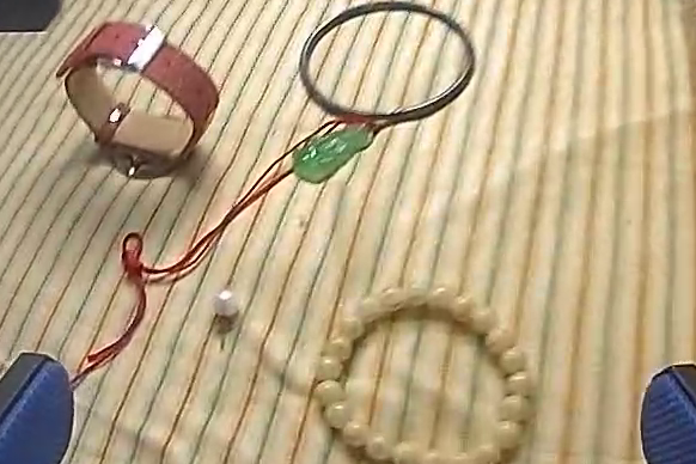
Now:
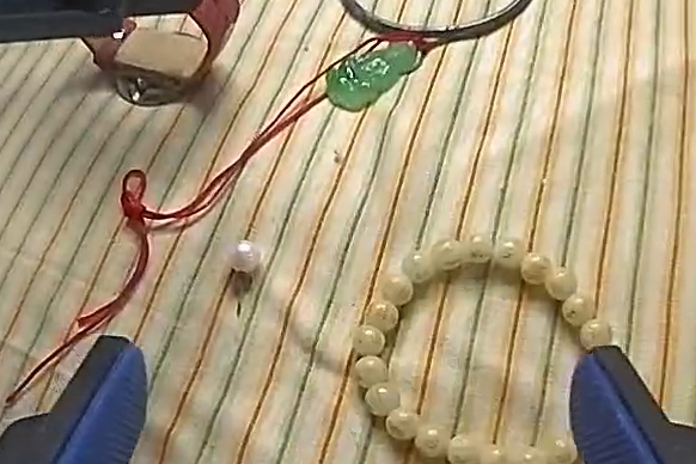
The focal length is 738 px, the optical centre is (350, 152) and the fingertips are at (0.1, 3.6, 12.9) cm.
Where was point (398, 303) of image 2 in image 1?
[352, 338]
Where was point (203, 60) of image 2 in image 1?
[189, 140]
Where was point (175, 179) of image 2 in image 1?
[167, 241]
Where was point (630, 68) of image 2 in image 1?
[550, 140]
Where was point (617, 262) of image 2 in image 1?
[533, 302]
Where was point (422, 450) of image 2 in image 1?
[372, 455]
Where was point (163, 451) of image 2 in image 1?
[160, 461]
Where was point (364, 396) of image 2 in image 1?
[324, 412]
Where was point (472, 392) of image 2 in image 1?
[413, 409]
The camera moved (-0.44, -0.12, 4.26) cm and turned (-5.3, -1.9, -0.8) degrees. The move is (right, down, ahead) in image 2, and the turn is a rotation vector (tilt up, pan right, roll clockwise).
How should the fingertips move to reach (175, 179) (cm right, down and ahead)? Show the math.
Match in image 1: (167, 241)
Lens distortion: too large to triangulate
Depth ~ 20.8 cm
Right of the camera = (x - centre x) * depth / focal length = (175 - 350) * 20.8 / 738 = -4.9 cm
Down from the camera = (y - centre y) * depth / focal length = (179 - 152) * 20.8 / 738 = 0.8 cm
Offset = (right, down, depth) - fingertips = (-4.9, 0.8, 20.8) - (0.1, 3.6, 12.9) = (-5.0, -2.8, 7.9) cm
Between the fingers? no
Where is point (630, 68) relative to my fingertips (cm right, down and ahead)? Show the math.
Match in image 1: (550, 140)
Lens distortion: too large to triangulate
Depth ~ 20.9 cm
Right of the camera ~ 8.4 cm
Down from the camera ~ -2.5 cm
Offset = (right, down, depth) - fingertips = (8.4, -2.5, 20.9) - (0.1, 3.6, 12.9) = (8.3, -6.1, 8.0) cm
Between the fingers? no
